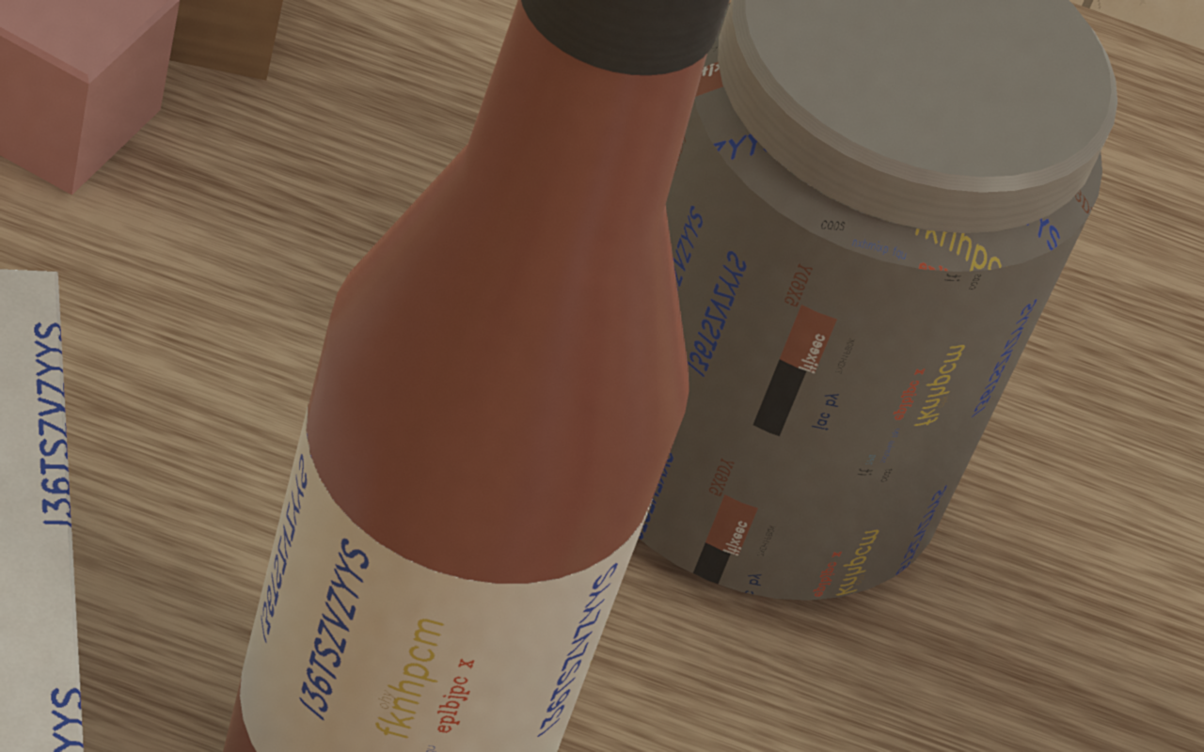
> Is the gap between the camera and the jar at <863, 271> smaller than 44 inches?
Yep
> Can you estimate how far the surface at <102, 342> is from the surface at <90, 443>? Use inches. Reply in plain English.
Close to 1.1 inches.
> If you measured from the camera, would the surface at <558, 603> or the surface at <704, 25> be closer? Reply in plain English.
Closer: the surface at <704, 25>
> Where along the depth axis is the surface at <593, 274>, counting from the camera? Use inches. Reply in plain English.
The surface at <593, 274> sits about 18.7 inches away.
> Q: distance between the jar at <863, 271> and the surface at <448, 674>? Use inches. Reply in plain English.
Roughly 4.9 inches.
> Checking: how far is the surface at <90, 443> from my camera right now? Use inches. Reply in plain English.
Close to 25.9 inches.
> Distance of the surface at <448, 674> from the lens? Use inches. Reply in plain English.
20.7 inches, roughly.
